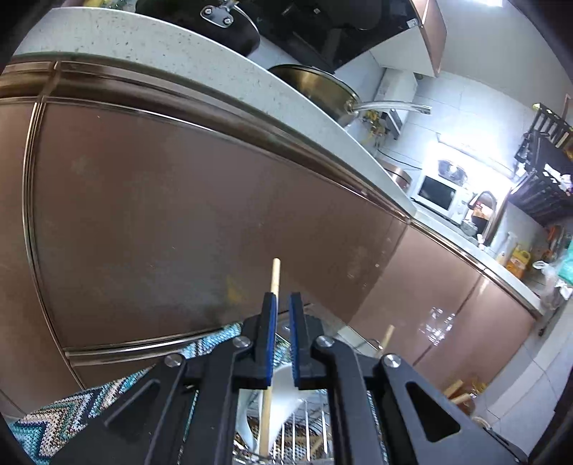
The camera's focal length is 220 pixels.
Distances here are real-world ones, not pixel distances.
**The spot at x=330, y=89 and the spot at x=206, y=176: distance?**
Around 0.463 meters

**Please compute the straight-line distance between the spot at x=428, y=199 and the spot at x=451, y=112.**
Around 0.786 meters

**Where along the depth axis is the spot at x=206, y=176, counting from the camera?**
Around 0.207 meters

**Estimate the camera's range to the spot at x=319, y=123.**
Around 0.257 meters

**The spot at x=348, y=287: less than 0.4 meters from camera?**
No

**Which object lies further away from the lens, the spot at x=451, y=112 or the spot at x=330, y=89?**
The spot at x=451, y=112

